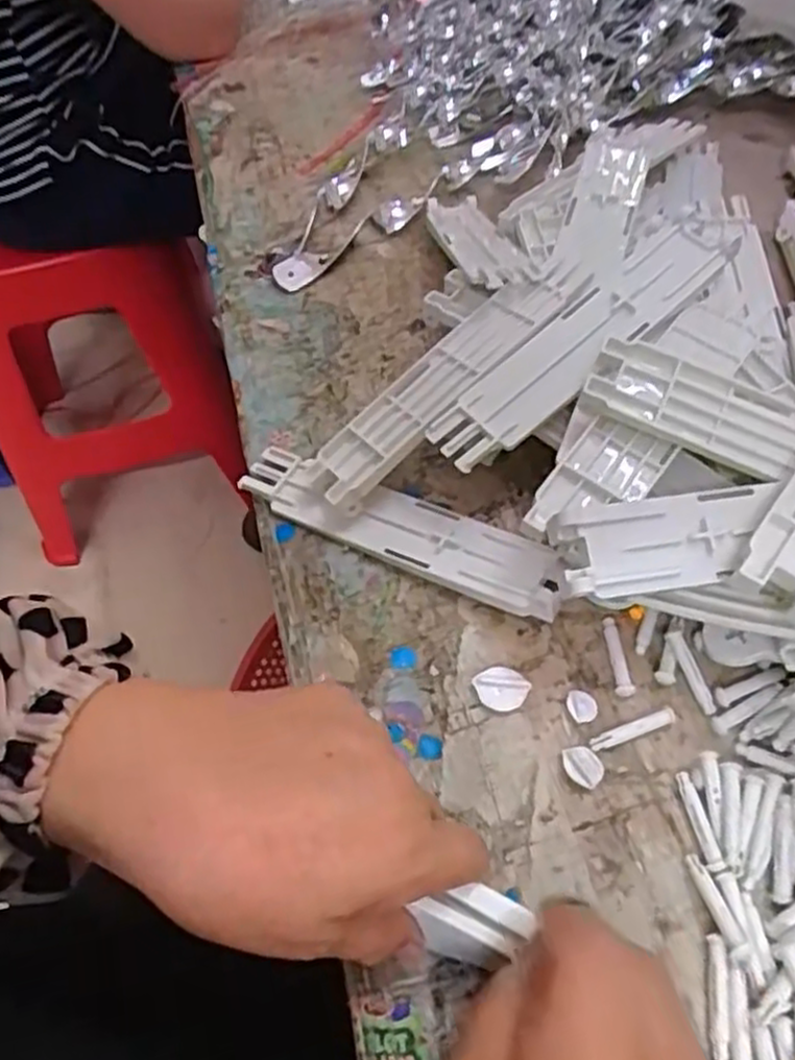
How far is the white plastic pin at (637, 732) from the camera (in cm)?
34.1
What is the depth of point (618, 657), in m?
0.36
